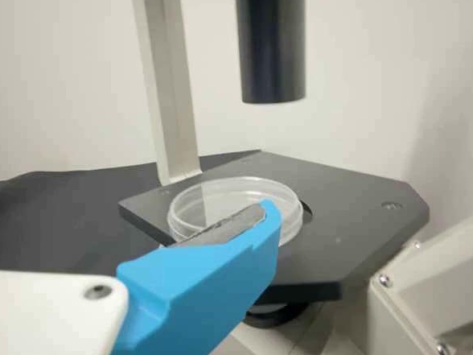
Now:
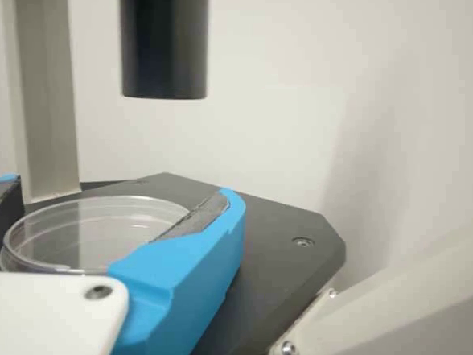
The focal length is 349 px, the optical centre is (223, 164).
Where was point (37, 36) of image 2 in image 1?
[168, 62]
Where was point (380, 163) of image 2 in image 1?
[465, 151]
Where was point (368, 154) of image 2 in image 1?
[451, 142]
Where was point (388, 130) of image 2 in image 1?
[472, 118]
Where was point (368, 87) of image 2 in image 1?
[450, 75]
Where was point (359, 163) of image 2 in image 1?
[442, 152]
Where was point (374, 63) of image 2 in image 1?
[455, 51]
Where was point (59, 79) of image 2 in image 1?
[183, 92]
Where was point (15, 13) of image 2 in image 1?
[155, 46]
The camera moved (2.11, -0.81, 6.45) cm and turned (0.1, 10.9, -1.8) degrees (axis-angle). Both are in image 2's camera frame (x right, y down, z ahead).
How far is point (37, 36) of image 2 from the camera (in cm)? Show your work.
Match in image 1: (168, 62)
Lens distortion: small
Without the rotation = (168, 62) rotated by (-0.1, -10.9, 1.8) degrees = (101, 55)
Disparity in x = 101 - 37 = 64 px
Pixels from centre = 101 - 223 = -122 px
Depth = (focal length * move right - pixels from centre * move ahead) / disparity = (349 * 2.11 - (-122) * 6.45) / 64 = (736.39 - (-786.9)) / 64 = 1523.29 / 64 = 23.8 cm
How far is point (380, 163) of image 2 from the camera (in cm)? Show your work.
Match in image 1: (465, 151)
Lens distortion: small
Without the rotation = (465, 151) rotated by (-0.1, -10.9, 1.8) degrees = (377, 159)
Disparity in y = 159 - 163 = -4 px, too small to triangulate
Depth by eye: about 62.3 cm
